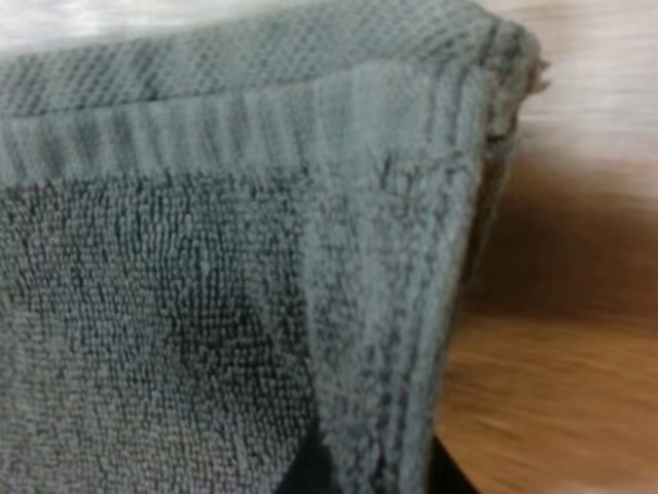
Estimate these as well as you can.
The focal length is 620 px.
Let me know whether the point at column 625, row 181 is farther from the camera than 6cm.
yes

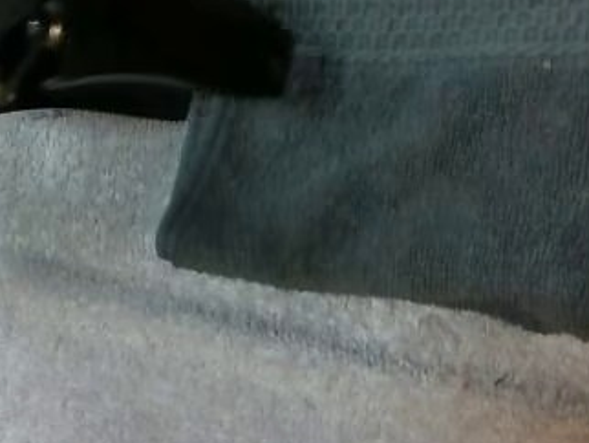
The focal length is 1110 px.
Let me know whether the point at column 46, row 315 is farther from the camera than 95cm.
no

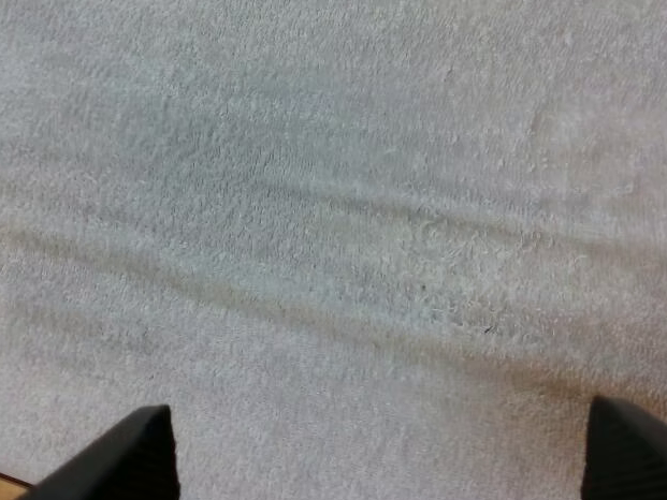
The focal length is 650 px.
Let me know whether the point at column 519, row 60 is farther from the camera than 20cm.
yes

